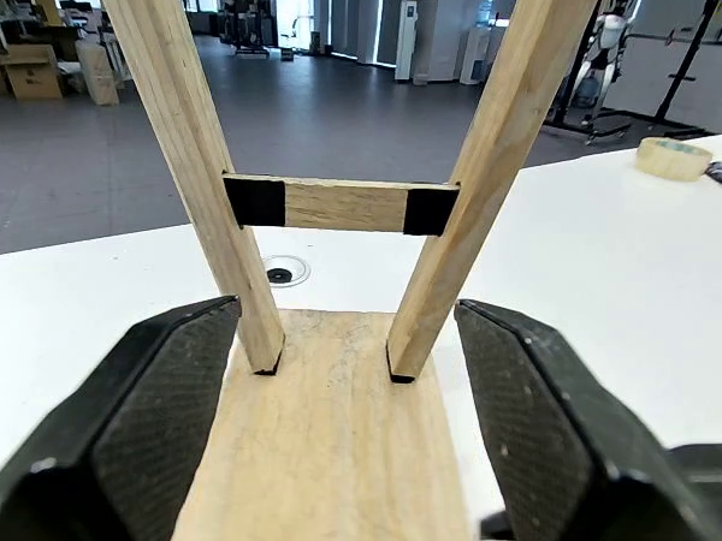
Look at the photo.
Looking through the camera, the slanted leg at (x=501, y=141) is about 13.7 cm away.
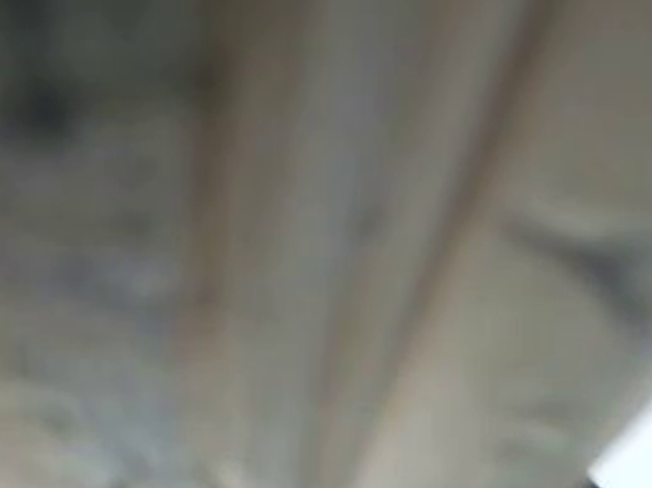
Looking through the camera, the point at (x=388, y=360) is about 4.8 cm away.
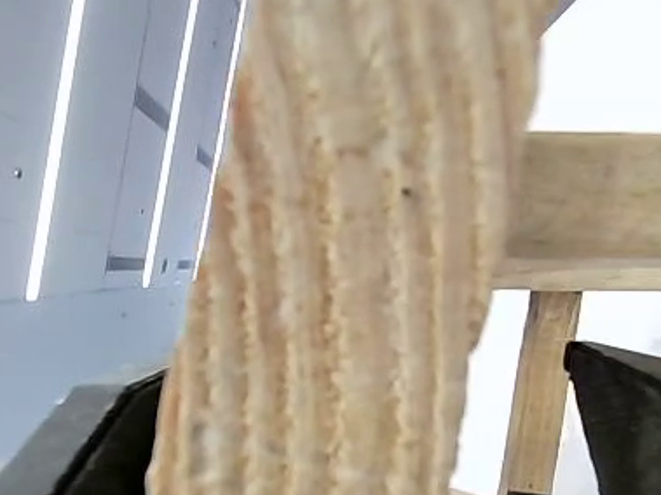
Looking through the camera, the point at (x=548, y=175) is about 7.4 cm away.
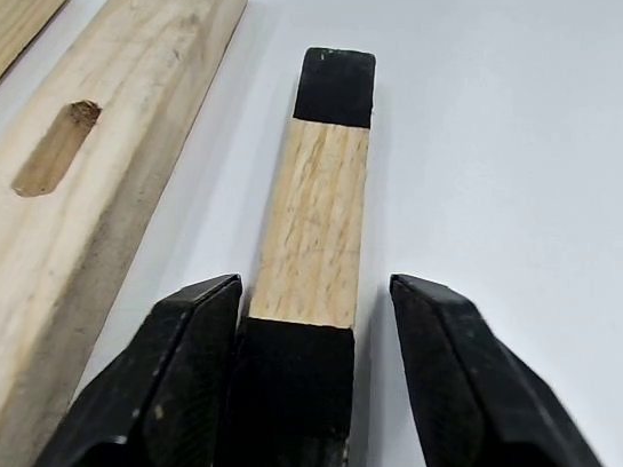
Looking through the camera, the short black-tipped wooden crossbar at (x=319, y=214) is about 10.1 cm away.
